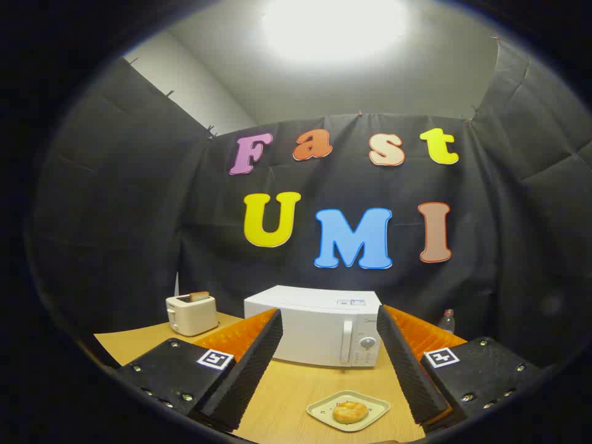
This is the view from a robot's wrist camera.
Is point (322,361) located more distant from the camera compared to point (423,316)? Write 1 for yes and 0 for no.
0
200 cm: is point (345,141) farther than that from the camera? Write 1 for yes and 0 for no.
0
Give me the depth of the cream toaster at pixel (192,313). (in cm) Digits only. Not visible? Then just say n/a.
62.5
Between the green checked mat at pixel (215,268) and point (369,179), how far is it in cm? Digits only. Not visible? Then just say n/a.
n/a
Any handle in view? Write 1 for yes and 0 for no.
1
